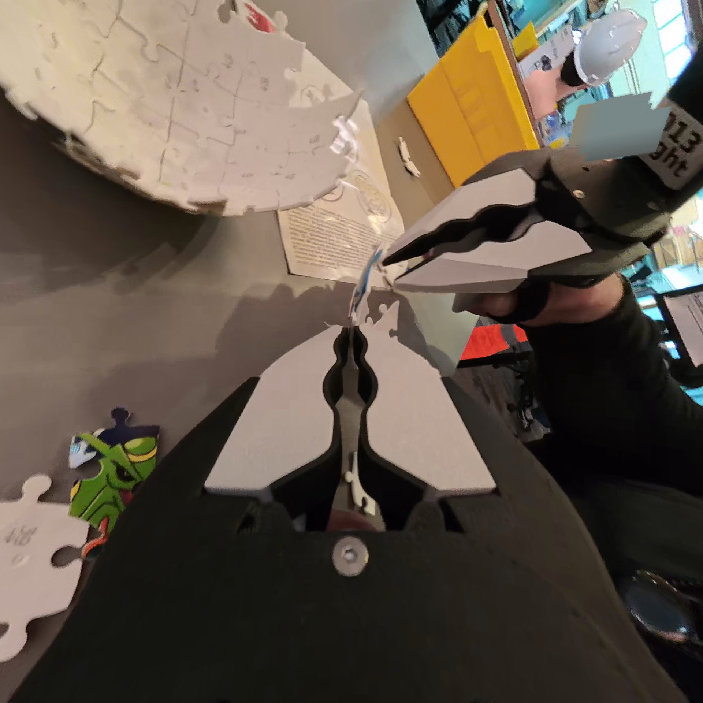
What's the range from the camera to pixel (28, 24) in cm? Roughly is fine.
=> 10
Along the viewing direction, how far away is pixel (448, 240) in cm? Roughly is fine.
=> 17
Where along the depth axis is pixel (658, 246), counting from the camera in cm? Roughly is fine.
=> 465
